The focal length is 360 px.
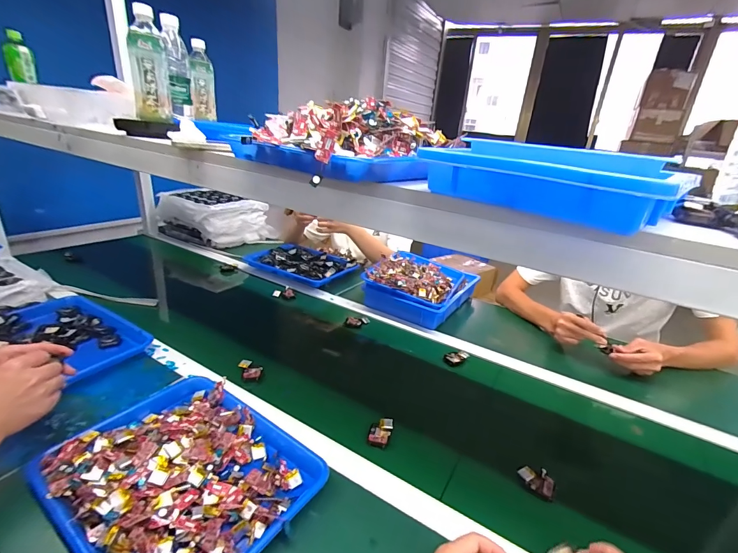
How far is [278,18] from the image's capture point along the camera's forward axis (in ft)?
6.983

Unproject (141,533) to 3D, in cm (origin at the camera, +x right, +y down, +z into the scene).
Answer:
(-24.7, 28.1, 40.4)

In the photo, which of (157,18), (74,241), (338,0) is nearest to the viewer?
(157,18)

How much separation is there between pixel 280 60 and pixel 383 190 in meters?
2.348

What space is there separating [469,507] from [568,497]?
2.596ft

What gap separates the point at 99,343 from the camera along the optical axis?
75.3 centimetres

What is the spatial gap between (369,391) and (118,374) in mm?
1001

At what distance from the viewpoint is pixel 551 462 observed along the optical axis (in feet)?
3.496

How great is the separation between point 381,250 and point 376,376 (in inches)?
24.82

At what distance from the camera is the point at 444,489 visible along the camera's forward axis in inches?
20.29

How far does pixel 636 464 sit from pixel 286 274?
1.147 metres

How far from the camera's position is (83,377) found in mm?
638

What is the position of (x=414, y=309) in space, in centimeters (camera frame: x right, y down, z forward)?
(12.0, 8.7, 93.3)

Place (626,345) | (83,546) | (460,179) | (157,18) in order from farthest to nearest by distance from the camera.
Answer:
(626,345), (157,18), (83,546), (460,179)

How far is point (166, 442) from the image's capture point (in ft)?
1.663

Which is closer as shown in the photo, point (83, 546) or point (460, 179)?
point (460, 179)

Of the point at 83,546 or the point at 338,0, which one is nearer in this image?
the point at 83,546

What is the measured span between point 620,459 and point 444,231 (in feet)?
3.462

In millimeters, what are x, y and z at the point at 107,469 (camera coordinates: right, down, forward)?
(-332, 247, 475)

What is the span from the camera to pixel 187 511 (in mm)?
445

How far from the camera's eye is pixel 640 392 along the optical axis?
2.648 feet

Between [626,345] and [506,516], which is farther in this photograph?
[626,345]

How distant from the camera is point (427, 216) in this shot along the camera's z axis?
1.322ft
